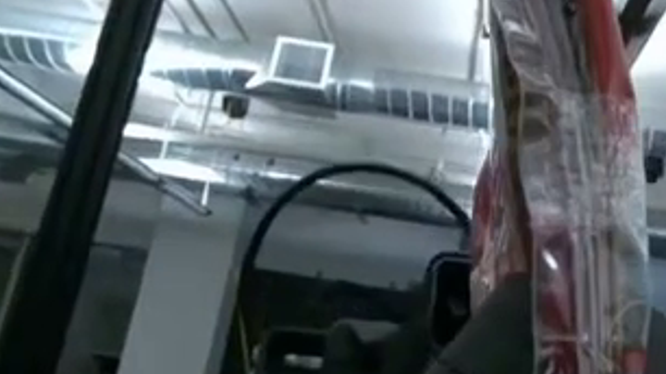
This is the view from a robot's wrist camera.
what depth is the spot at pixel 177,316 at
roughly 510.2 centimetres
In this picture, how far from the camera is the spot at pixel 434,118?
roughly 414.3 centimetres
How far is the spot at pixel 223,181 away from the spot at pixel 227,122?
roughly 48.5 centimetres
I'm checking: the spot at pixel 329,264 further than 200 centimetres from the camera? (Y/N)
Y
